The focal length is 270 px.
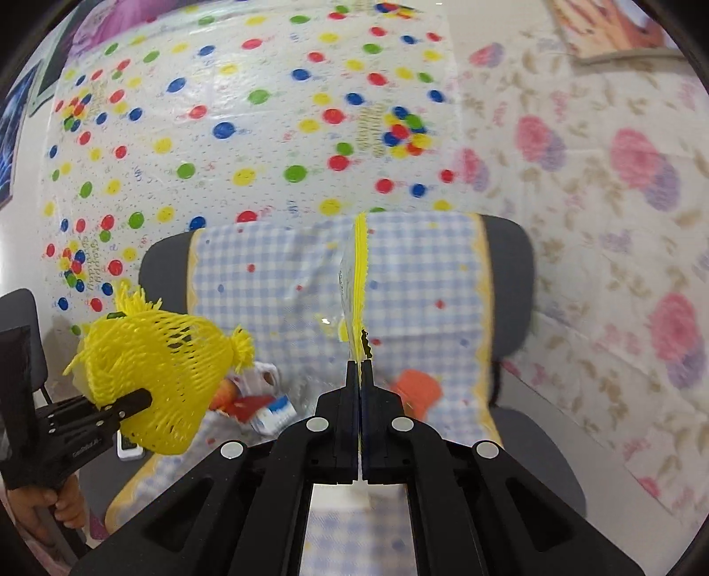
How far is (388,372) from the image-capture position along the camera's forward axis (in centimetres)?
49.1

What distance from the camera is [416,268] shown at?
460mm

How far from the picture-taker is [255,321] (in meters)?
0.460

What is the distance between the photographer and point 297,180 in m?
0.590

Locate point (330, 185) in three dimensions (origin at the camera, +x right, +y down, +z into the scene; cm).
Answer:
(-6.4, -28.1, 61.4)

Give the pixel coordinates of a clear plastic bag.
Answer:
(354, 283)

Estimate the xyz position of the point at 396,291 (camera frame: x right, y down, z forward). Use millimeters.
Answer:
(66, -18, 463)

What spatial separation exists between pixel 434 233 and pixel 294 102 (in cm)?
46.6

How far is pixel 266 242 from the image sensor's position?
1.492 feet

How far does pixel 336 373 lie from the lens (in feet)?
1.620

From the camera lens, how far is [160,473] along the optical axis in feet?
0.963

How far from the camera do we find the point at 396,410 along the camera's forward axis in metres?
0.087

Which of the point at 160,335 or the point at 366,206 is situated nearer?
the point at 160,335

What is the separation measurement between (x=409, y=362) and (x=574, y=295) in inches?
14.30

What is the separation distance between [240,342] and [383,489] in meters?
0.270

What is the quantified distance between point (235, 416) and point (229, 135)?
23.87 inches

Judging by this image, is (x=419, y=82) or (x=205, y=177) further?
(x=419, y=82)
